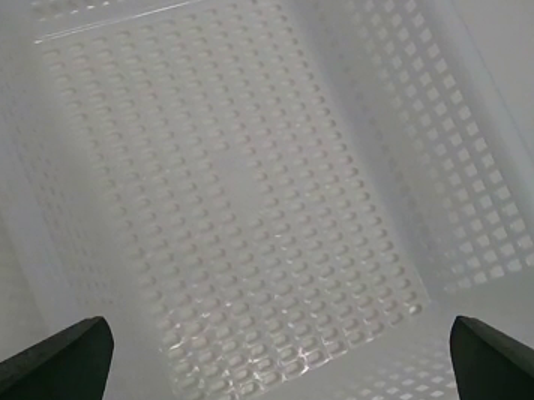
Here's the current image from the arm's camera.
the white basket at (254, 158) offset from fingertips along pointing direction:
222 mm
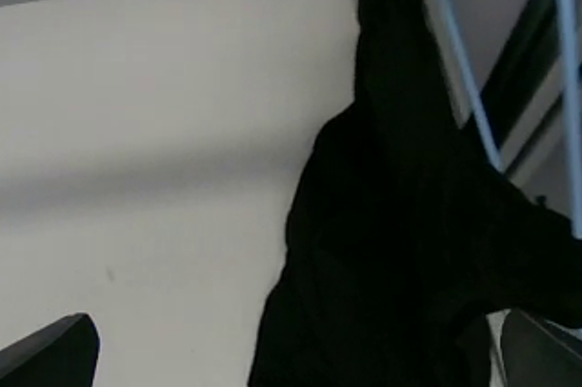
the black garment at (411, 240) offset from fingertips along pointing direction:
209 mm
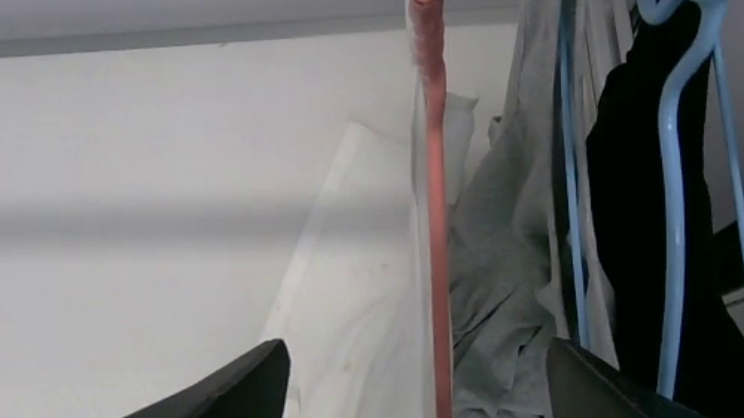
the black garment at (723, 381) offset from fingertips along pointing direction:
35 mm
